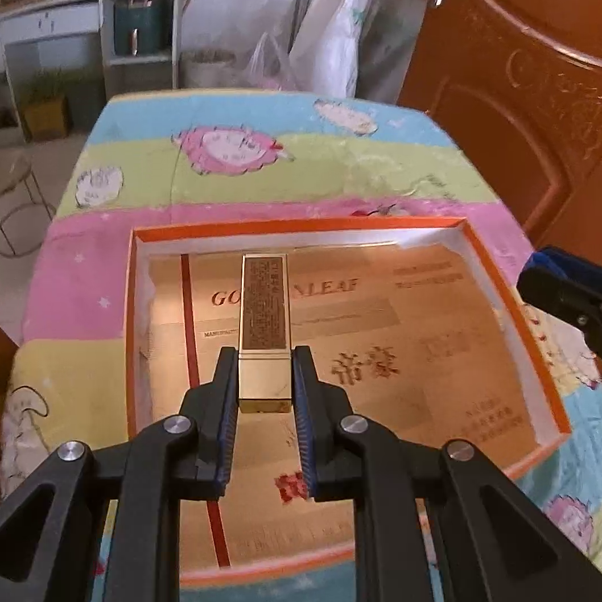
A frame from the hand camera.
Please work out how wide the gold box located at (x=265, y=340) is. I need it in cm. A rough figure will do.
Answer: It's about 2 centimetres across.
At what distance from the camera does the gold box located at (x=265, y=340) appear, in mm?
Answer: Roughly 120 millimetres from the viewpoint.
